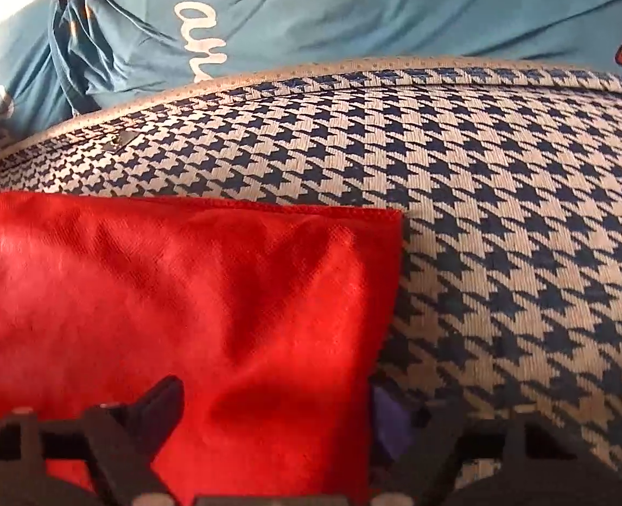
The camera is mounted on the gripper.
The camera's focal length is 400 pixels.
Question: I'd like the distance from the camera to the point at [197, 373].
Options: 0.082 m | 0.335 m | 0.041 m | 0.166 m
Answer: 0.166 m

Question: At what distance from the camera does the point at [378, 226] appear?
Options: 0.110 m | 0.561 m | 0.189 m | 0.325 m
Answer: 0.189 m

Question: From this vantage point, how far off is the point at [535, 346]?
Options: 0.306 m | 0.074 m | 0.036 m | 0.150 m
Answer: 0.150 m

Question: Range to the point at [398, 241]?
Options: 0.187 m | 0.043 m | 0.090 m
Answer: 0.187 m

Question: Okay, the point at [286, 155] versus the point at [133, 91]: which one's closer to the camera?
Options: the point at [133, 91] | the point at [286, 155]
Answer: the point at [286, 155]

Question: In this picture, how far from the camera is the point at [407, 27]?
Options: 0.168 m | 0.297 m
Answer: 0.297 m

Question: Tell me the distance between the point at [197, 373] and the point at [407, 27].
Options: 0.306 m | 0.515 m
Answer: 0.306 m

